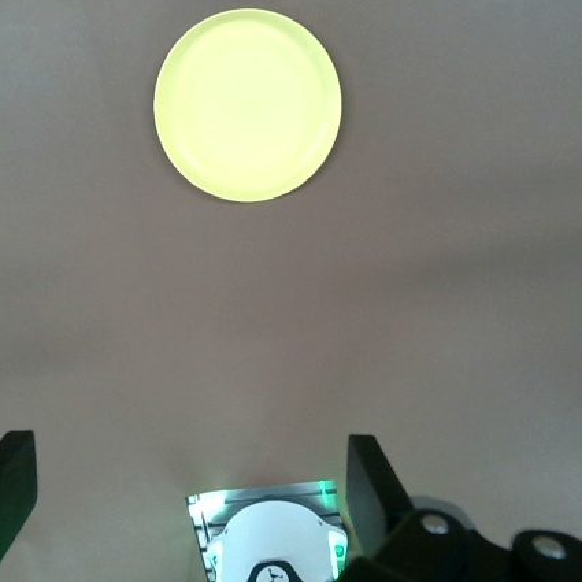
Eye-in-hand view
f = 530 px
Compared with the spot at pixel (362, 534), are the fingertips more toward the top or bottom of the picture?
Top.

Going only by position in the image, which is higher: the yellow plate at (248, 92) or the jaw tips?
The yellow plate at (248, 92).

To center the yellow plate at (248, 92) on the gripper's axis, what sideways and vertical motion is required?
Right 3.1 cm, up 17.9 cm.

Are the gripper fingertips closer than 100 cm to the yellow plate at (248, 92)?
Yep.

